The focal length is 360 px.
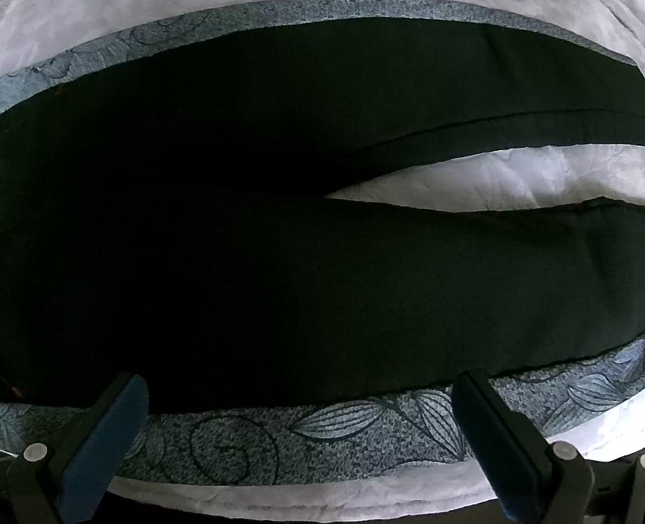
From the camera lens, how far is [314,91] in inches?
9.70

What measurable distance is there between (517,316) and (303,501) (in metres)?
0.166

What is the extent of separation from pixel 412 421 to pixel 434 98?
224mm

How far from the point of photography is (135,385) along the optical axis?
0.097 metres

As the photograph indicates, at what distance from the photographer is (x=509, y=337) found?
0.187 metres

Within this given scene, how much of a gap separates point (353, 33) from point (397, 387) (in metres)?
0.271

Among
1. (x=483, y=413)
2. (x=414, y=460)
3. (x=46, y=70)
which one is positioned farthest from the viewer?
(x=46, y=70)

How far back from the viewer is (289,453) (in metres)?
0.177

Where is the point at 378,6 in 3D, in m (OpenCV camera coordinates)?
(0.055, -0.235, 0.271)

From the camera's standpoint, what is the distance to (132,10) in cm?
26.1

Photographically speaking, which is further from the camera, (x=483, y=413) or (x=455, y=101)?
(x=455, y=101)

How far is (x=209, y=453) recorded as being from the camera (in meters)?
0.177

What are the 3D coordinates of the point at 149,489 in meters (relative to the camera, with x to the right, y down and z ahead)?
(-0.106, 0.143, 0.176)

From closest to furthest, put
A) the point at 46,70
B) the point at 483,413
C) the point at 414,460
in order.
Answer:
1. the point at 483,413
2. the point at 414,460
3. the point at 46,70

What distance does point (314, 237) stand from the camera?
0.673 feet

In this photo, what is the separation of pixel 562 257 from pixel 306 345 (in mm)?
174

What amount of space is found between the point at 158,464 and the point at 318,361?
0.383 feet

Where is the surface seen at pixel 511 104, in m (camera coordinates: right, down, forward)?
(0.158, -0.130, 0.251)

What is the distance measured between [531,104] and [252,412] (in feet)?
1.031

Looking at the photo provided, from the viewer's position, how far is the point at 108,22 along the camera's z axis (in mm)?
255

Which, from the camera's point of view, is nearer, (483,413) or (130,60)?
(483,413)

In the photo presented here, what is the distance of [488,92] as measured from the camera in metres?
0.251

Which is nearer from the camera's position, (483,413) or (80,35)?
(483,413)
